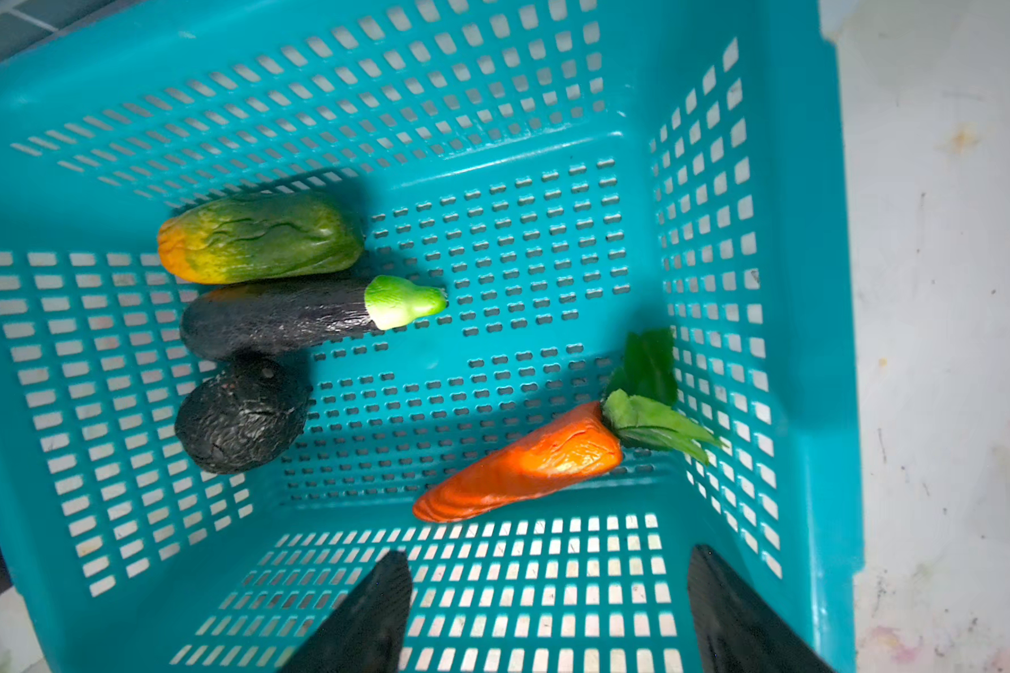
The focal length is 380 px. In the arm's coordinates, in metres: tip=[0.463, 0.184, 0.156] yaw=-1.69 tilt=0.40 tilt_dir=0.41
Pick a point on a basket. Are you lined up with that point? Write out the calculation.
Basket: at (807, 289)
Going straight down, the gripper lands at: (581, 428)
Error right in the picture ≈ 0.069 m
Error up in the picture ≈ 0.064 m
Picture right, in the arm's axes = (cos(yaw), sin(yaw)) = (cos(-1.69), sin(-1.69)) = (-0.119, -0.993)
Picture up, in the arm's axes = (-sin(yaw), cos(yaw)) = (0.993, -0.119)
Move = error right × picture right + error up × picture up = 0.069 × (-0.119, -0.993) + 0.064 × (0.993, -0.119) = (0.055, -0.076) m
Goal = tip + move = (0.463, 0.184) + (0.055, -0.076) = (0.518, 0.108) m
Distance to move = √(0.055² + (-0.076)²) = 0.094 m
Lined up (within 0.02 m)? 0.094 ≥ 0.02, so no
